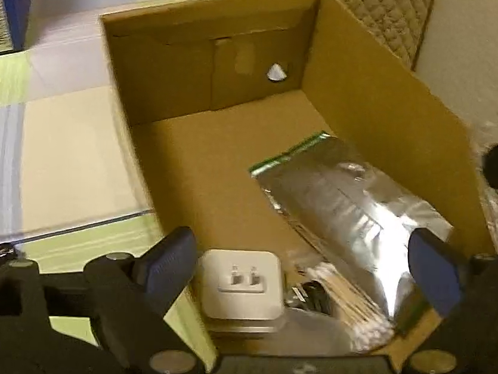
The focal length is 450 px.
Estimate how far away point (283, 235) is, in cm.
35.4
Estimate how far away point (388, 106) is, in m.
0.36
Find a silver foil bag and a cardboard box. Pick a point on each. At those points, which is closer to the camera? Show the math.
Silver foil bag: at (353, 215), depth ≈ 32.0 cm
Cardboard box: at (204, 113), depth ≈ 43.4 cm
Depths: 32.0 < 43.4
Closer: silver foil bag
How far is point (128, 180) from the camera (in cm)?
36.3
